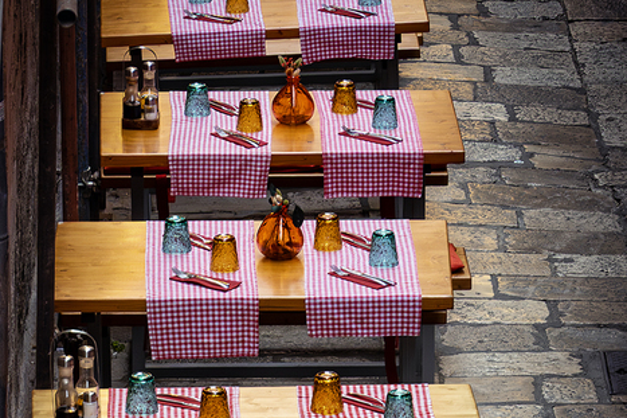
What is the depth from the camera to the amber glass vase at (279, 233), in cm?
1174.4
